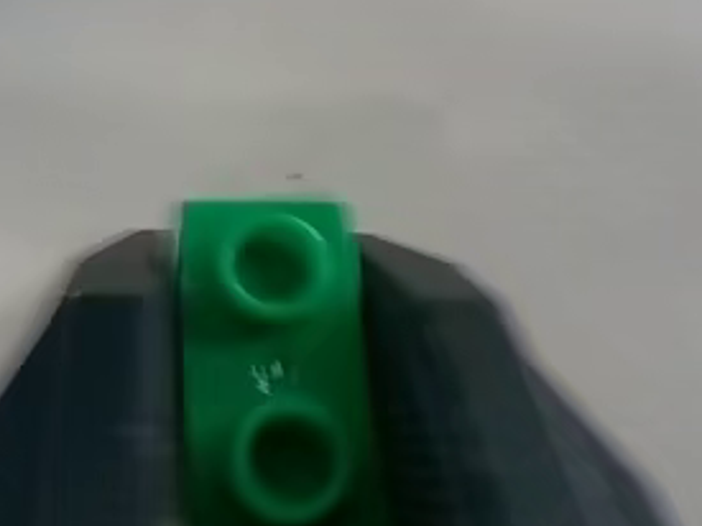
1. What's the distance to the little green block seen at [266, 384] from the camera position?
8.5cm or so.
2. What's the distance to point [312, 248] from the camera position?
8.9cm or so.
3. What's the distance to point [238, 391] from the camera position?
8.5cm or so.
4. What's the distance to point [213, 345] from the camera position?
8.6cm or so.
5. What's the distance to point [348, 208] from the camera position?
10.9cm or so.
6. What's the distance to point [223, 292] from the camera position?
8.7cm or so.
